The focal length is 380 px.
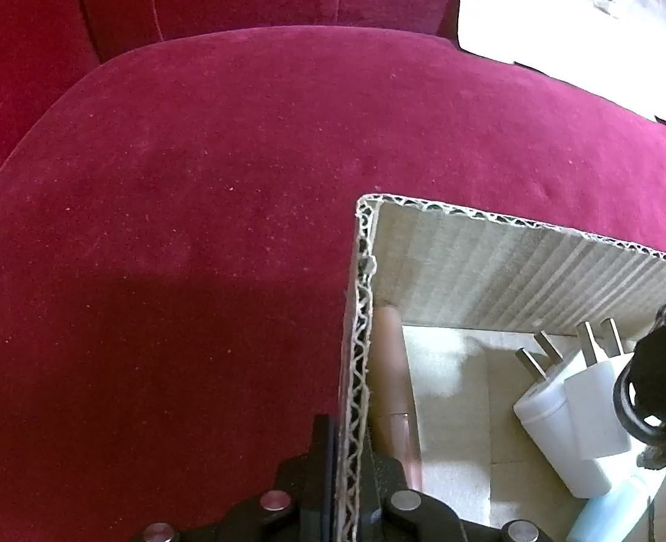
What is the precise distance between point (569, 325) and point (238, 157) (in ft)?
0.761

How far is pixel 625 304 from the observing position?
154 millimetres

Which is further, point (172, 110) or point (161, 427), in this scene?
point (172, 110)

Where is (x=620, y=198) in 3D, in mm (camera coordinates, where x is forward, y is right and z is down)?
(230, 225, -65)

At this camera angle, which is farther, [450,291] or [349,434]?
[450,291]

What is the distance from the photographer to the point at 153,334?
0.598 feet

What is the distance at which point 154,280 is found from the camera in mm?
199

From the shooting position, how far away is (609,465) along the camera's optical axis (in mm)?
113

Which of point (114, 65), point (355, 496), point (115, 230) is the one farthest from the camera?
point (114, 65)

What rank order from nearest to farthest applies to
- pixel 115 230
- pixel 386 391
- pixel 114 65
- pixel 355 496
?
pixel 355 496
pixel 386 391
pixel 115 230
pixel 114 65

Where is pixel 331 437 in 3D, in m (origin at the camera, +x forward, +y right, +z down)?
(0.096, -0.001, 0.045)

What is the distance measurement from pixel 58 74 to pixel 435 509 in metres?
0.566

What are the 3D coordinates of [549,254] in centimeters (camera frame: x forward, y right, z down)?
(13.7, 8.9, -0.9)

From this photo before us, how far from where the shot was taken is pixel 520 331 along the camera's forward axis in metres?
0.183

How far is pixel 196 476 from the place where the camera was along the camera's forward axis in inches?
5.70

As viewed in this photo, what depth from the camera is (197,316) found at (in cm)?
18.6

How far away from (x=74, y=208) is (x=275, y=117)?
0.170 metres

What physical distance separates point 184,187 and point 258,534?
0.223 meters

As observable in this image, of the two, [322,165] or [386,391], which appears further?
[322,165]

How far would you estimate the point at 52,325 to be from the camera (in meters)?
0.187

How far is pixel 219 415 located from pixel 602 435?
0.170 metres

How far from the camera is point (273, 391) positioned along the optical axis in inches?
6.53

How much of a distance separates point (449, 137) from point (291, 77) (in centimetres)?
14.9
